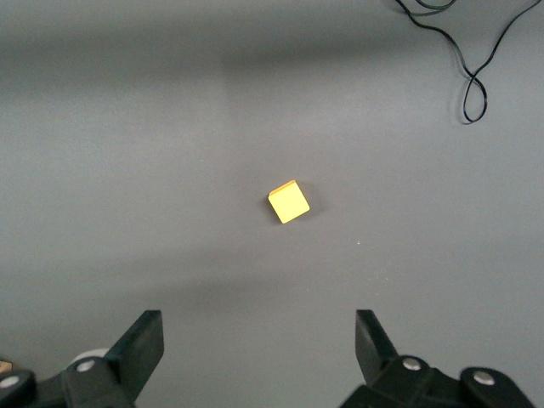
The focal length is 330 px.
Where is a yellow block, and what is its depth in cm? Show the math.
Pixel: (287, 200)
Edge pixels: (280, 187), (296, 216)
Span in pixels = √((296 - 280)² + (216 - 187)²) = 33 px
Physical span ≈ 5.3 cm
Depth = focal length · physical span / span in pixels = 330 · 5.3 / 33 = 53.0 cm
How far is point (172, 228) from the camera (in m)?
0.59
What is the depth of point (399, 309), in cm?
60.9
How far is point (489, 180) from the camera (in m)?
0.56
